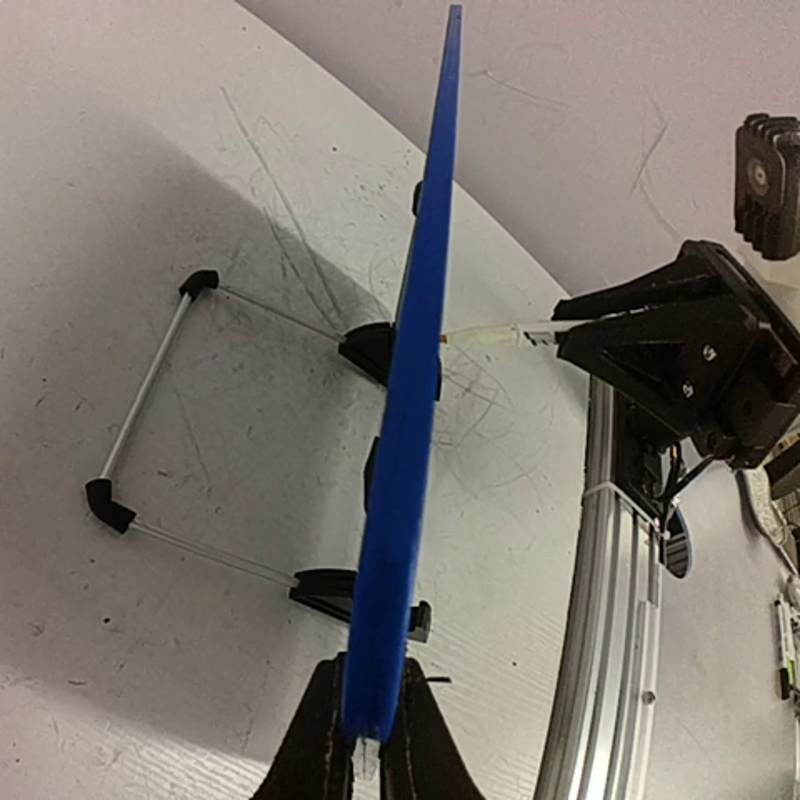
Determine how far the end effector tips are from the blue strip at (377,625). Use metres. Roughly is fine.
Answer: 0.04
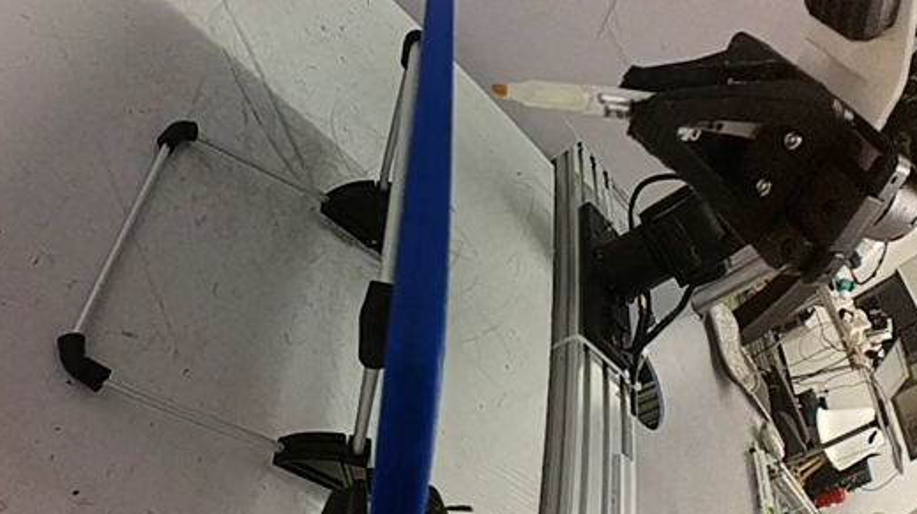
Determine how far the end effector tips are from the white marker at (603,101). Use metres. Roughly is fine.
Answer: 0.14
